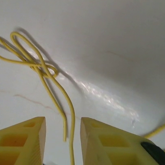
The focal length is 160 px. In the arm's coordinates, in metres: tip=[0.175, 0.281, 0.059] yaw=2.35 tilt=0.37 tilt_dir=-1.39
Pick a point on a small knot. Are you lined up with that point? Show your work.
Small knot: pixel (44, 69)
Spot straight below the gripper: (80, 92)
Offset right in the image: about -0.032 m
Offset up in the image: about 0.019 m
Image right, in the arm's axes = (cos(yaw), sin(yaw)) = (cos(2.35), sin(2.35)) = (-0.703, 0.711)
Image up, in the arm's axes = (-sin(yaw), cos(yaw)) = (-0.711, -0.703)
Move = offset right * image right + offset up * image up = -0.032 * (-0.703, 0.711) + 0.019 * (-0.711, -0.703) = (0.009, -0.036) m
Goal = tip + move = (0.175, 0.281) + (0.009, -0.036) = (0.184, 0.245) m
Distance to move = sqrt(0.009^2 + (-0.036)^2) = 0.037 m
Lined up (within 0.02 m)? 0.037 >= 0.02, so no
